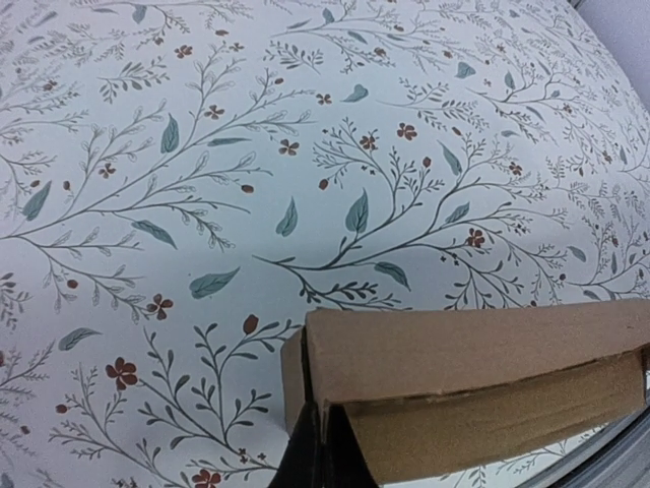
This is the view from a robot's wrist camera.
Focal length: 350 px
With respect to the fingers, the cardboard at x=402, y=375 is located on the right.
